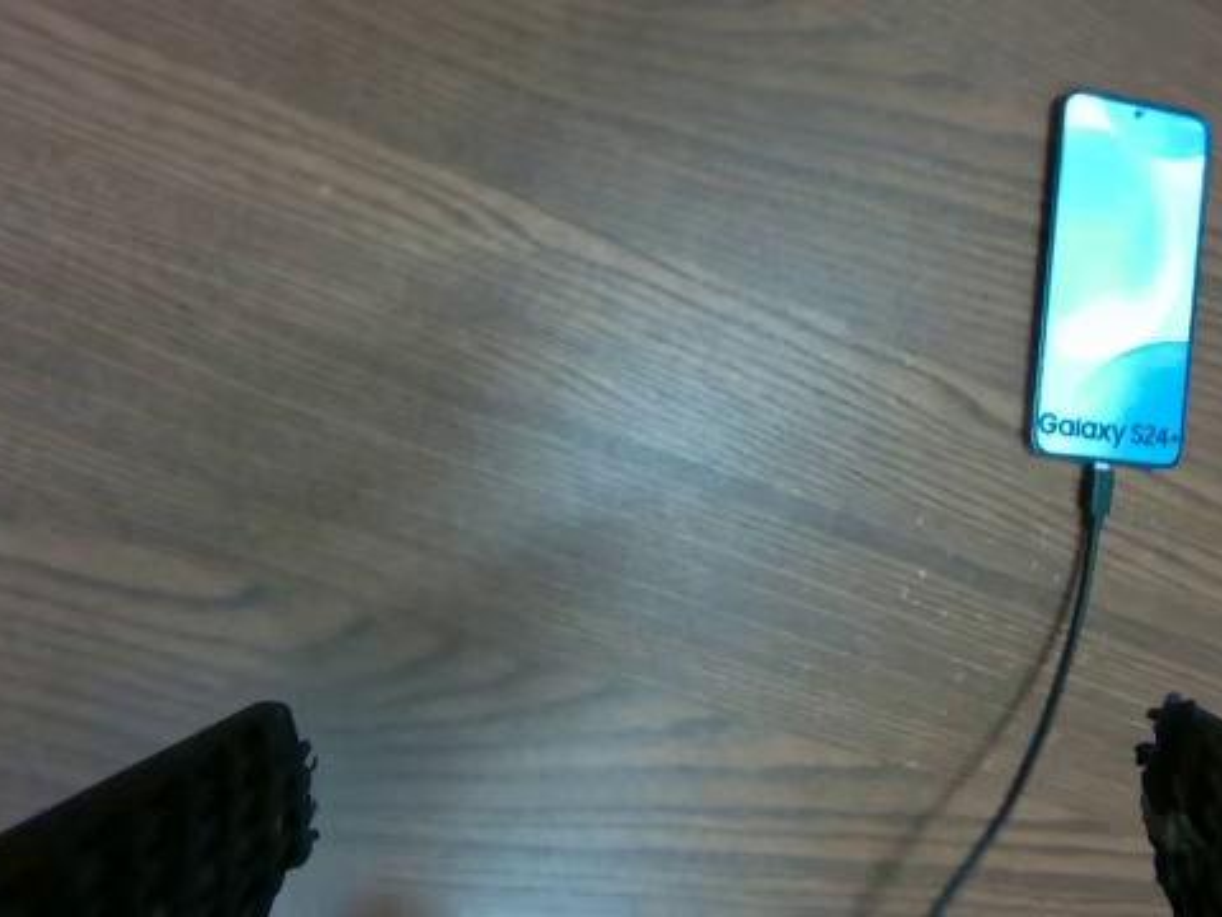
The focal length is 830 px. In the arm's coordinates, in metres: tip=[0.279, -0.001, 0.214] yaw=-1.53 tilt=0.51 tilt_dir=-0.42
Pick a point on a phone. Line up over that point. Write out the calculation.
Phone: at (1129, 143)
Spot straight below the gripper: (558, 549)
Error right in the picture ≈ 0.241 m
Error up in the picture ≈ 0.172 m
Picture right, in the arm's axes = (cos(yaw), sin(yaw)) = (cos(-1.53), sin(-1.53)) = (0.041, -0.999)
Picture up, in the arm's axes = (-sin(yaw), cos(yaw)) = (0.999, 0.041)
Move = error right × picture right + error up × picture up = 0.241 × (0.041, -0.999) + 0.172 × (0.999, 0.041) = (0.182, -0.234) m
Goal = tip + move = (0.279, -0.001) + (0.182, -0.234) = (0.461, -0.235) m
Length of the move = √(0.182² + (-0.234)²) = 0.296 m
Lined up before the move (within 0.02 m)? 0.296 ≥ 0.02, so no
